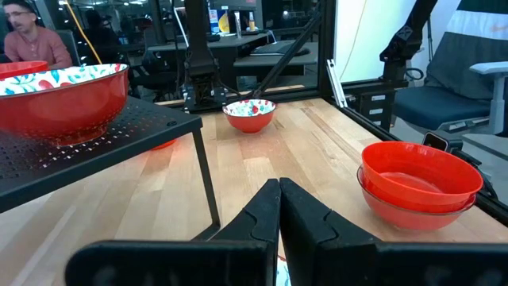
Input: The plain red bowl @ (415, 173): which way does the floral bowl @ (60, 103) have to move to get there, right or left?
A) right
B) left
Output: A
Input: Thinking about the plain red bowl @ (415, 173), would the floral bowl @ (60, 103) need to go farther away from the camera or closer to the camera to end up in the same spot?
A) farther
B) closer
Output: A
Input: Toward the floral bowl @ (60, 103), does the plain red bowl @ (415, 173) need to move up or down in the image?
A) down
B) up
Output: B
